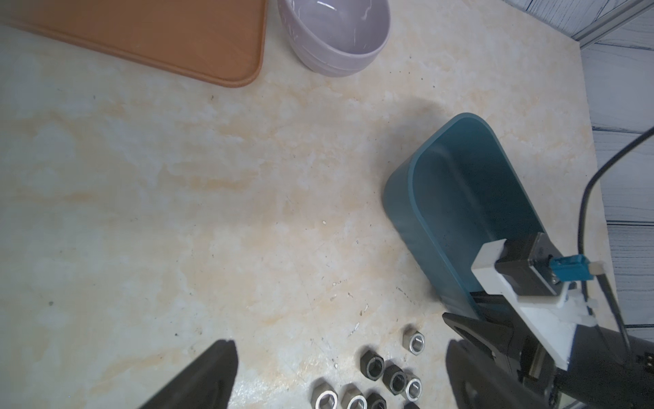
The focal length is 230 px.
Query: Does the nuts at x=393, y=379 appear on the left or right relative to the tool tip?
Result: right
Query: From the fingertips, how far forward (along the gripper axis) is the nuts at x=393, y=379? Use cm.
Result: 9.4 cm
Query: What vertical offset, in the gripper frame, lies between the nuts at x=393, y=379 and the gripper's approach axis? Use cm.
Result: down by 18.7 cm
